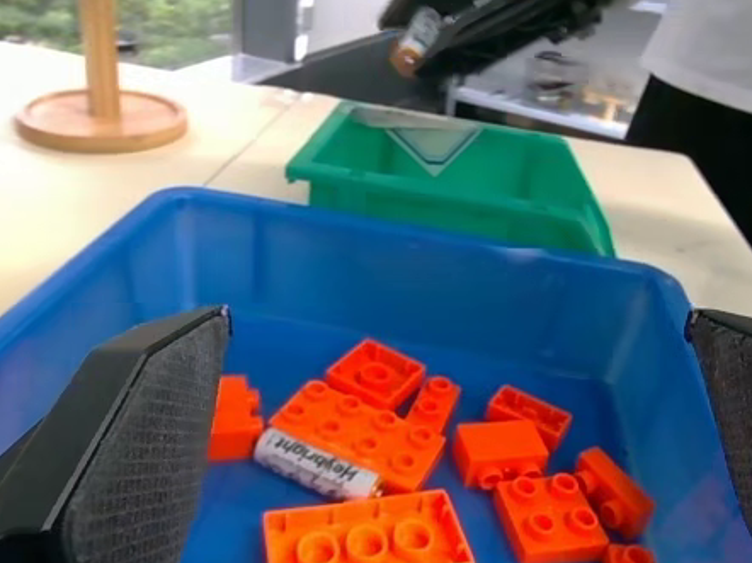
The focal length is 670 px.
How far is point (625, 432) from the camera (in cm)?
28.0
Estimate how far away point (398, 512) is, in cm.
22.4
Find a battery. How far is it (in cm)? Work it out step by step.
Position in the image: (286, 454)
Edges: (257, 442), (376, 496)
Span in the image = √((376 − 257)² + (496 − 442)²) = 131 px
Real span ≈ 4.7 cm
Depth = focal length × real span / span in the image = 670 × 4.7 / 131 = 24.0 cm
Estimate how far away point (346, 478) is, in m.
0.228
